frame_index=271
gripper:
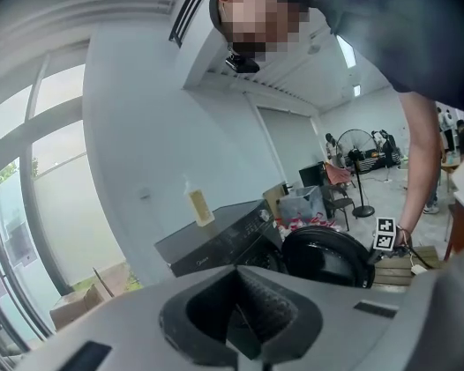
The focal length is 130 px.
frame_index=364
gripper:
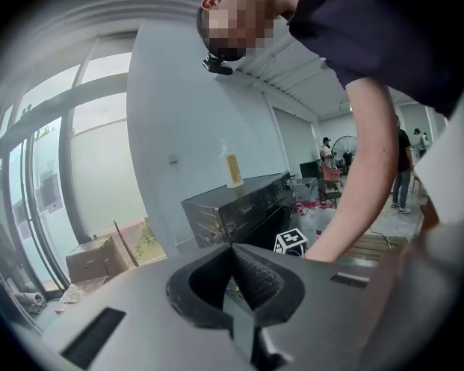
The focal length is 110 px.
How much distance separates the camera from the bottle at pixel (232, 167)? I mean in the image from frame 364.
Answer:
69cm
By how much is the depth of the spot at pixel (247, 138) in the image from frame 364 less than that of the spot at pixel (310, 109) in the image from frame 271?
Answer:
219cm
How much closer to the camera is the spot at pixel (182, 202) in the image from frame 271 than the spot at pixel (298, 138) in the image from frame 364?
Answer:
219cm
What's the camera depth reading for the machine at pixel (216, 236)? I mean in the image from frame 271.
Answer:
50cm
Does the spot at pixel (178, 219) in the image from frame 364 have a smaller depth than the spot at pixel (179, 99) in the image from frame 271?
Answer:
yep
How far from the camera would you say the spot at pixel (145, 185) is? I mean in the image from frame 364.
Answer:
87cm
